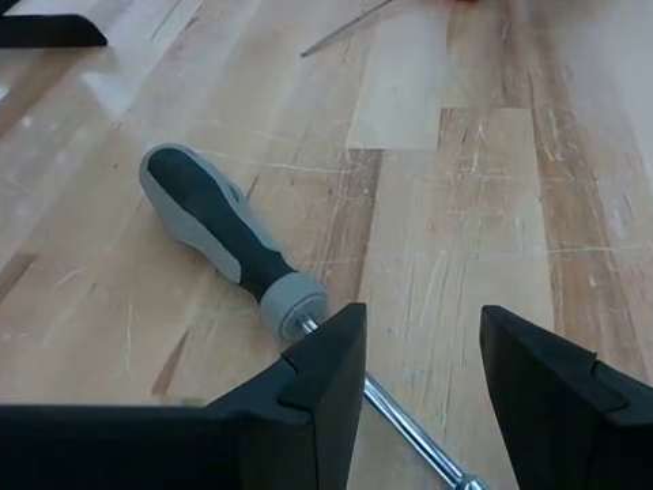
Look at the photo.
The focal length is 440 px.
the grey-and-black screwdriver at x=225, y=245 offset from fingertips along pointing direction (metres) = 0.050
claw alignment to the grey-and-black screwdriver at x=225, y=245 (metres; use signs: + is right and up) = -0.067, +0.004
